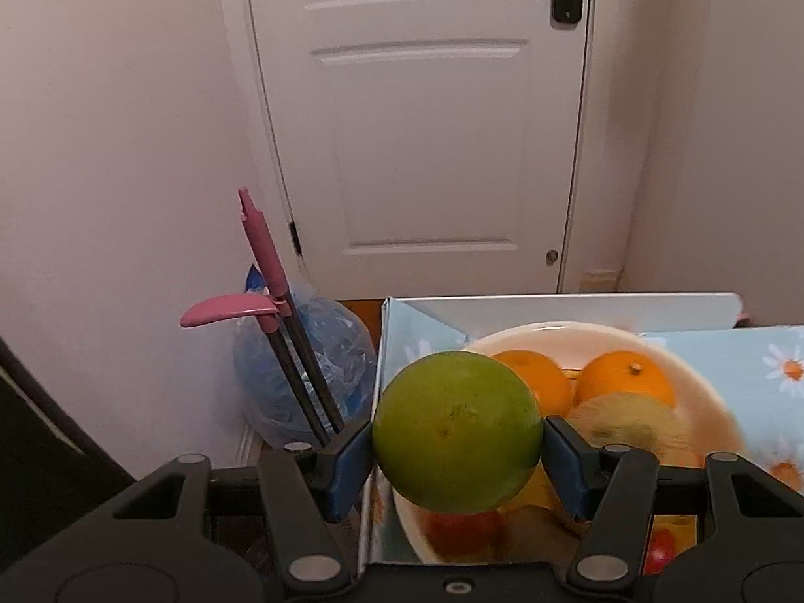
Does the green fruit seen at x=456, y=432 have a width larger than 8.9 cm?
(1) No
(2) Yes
1
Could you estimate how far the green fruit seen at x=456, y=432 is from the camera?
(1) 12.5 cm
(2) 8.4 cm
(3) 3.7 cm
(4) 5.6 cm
1
